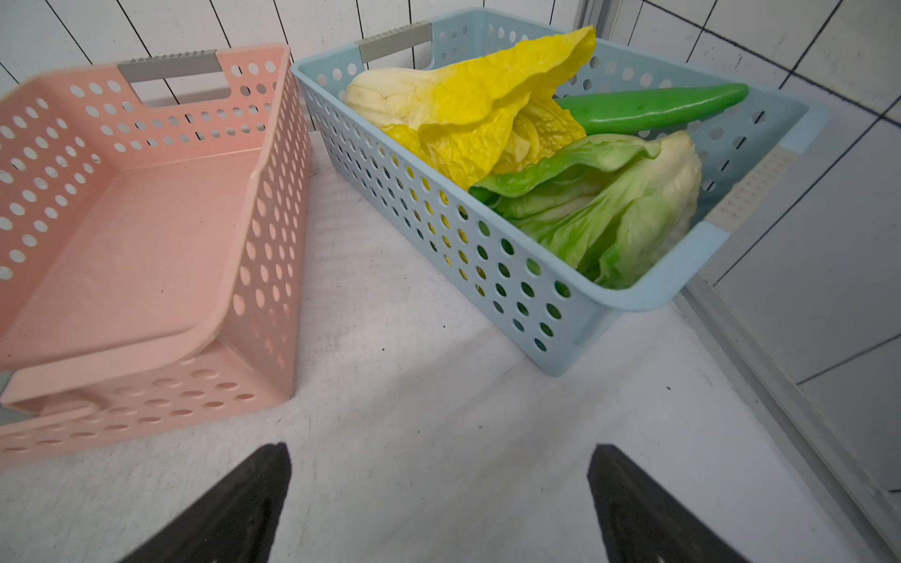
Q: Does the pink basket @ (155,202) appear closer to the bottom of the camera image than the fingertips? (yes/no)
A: No.
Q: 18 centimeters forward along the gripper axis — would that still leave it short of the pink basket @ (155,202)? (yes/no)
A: yes
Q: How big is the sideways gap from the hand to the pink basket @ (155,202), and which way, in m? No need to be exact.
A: Maybe 0.26 meters left.
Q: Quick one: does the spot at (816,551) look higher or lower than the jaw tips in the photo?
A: The spot at (816,551) is lower in the photo.
